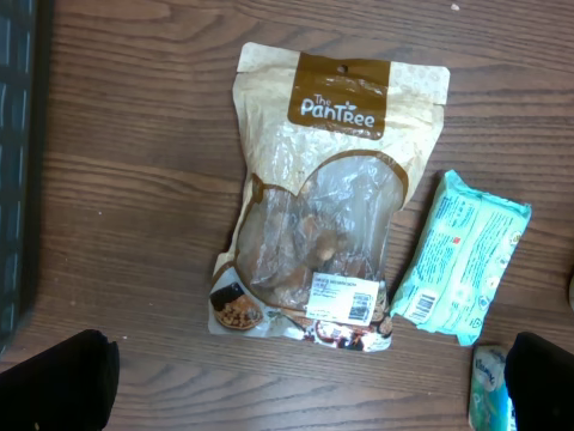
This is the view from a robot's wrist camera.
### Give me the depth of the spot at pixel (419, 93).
28.6 centimetres

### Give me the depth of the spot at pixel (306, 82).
28.1 centimetres

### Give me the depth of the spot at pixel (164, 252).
31.8 centimetres

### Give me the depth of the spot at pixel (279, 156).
27.5 centimetres

